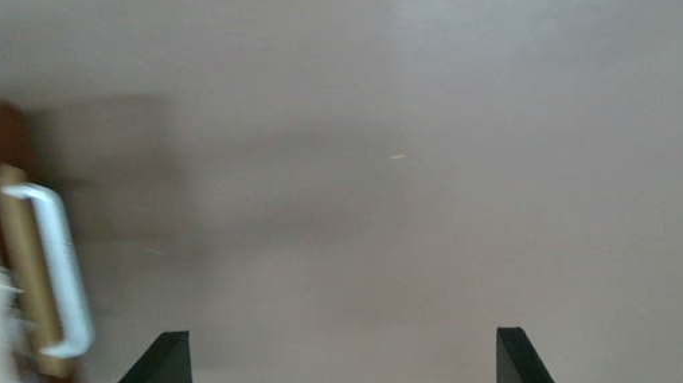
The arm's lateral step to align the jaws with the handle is 283 millimeters left.
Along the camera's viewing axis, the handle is 485 millimeters out.
